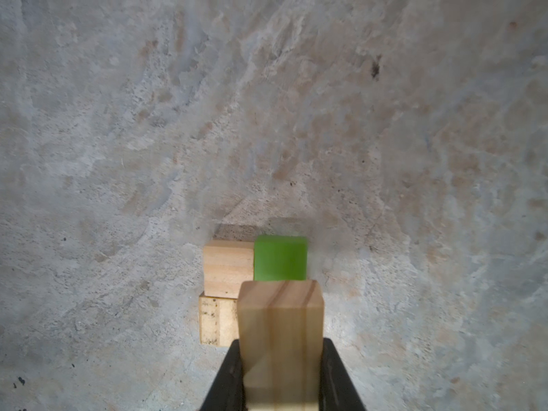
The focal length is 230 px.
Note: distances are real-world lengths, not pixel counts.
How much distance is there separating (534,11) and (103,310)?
29.5 cm

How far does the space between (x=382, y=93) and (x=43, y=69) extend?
199 millimetres

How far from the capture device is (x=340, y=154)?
13.1 centimetres

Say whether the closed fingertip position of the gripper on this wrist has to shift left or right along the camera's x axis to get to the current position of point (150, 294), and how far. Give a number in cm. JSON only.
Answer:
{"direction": "left", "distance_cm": 8.7}

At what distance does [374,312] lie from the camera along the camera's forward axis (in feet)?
0.450

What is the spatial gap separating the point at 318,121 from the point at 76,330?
0.706 feet

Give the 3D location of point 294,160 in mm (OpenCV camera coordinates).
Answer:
(12, -24, 135)

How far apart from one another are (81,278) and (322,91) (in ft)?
0.638

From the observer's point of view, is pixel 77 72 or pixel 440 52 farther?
pixel 77 72

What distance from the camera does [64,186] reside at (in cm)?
15.7

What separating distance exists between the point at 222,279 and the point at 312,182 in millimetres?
74

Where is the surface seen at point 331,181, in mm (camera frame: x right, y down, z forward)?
(34, -12, 133)

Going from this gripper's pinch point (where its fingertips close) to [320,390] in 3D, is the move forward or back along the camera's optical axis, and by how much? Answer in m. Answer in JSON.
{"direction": "back", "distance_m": 0.028}

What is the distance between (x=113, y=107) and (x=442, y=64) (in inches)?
7.30

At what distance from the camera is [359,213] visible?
0.133 m

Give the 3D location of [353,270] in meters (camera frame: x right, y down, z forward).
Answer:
(0.049, 0.038, 0.136)

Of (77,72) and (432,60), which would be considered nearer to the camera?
(432,60)

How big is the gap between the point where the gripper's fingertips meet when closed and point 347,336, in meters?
0.071

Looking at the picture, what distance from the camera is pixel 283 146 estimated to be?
0.444 ft

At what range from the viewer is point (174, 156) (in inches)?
5.70

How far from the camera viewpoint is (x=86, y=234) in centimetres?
15.9

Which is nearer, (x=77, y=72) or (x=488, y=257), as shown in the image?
(x=488, y=257)

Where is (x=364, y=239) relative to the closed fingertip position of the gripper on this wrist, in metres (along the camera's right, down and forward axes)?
(0.051, -0.037, 0.043)

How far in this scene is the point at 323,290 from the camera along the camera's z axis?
14.0 centimetres

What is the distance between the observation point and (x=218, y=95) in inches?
5.42
